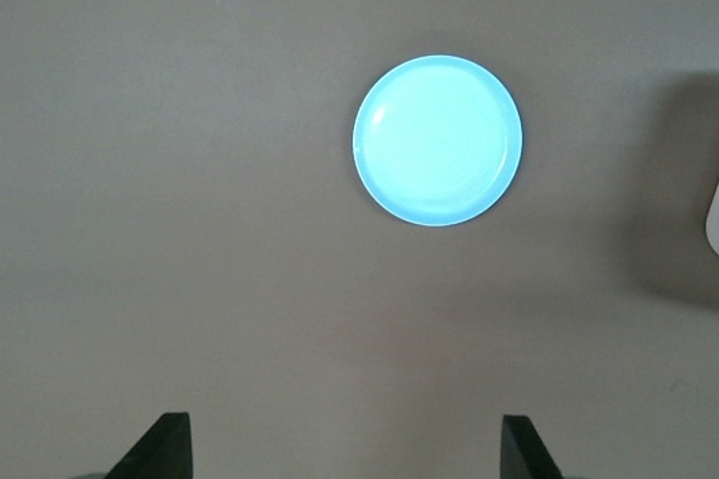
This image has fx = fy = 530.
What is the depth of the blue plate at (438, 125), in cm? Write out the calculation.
Actual size ≈ 18.5 cm
Opposite edges: (437, 56), (437, 225)
Size in pixels = 225 − 56 = 169 px
Distance from the camera = focal length × actual size / size in pixels = 530 × 18.5 / 169 = 58.0 cm
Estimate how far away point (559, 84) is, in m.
0.58
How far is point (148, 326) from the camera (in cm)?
66.5
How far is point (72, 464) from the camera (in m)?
0.71
